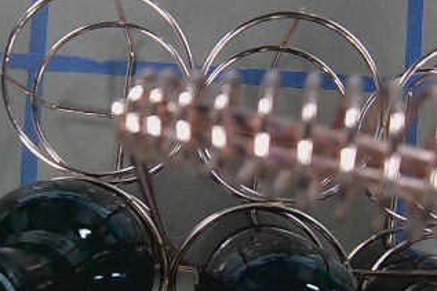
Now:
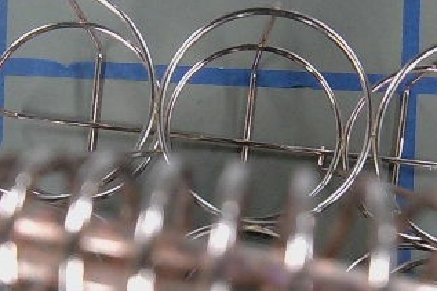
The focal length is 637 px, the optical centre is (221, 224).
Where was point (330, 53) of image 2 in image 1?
[343, 55]
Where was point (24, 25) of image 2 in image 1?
[68, 25]
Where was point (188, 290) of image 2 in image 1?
moved
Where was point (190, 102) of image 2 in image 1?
hidden
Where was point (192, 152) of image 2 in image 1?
hidden
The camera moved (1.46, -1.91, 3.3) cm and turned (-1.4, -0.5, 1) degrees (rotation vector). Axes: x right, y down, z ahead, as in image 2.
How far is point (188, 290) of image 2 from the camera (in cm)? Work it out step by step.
Match in image 1: it moved, so can't triangulate
Estimated depth ≈ 12.7 cm
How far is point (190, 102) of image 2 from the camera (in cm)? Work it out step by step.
Match in image 1: hidden, so can't triangulate
Estimated depth ≈ 36.3 cm
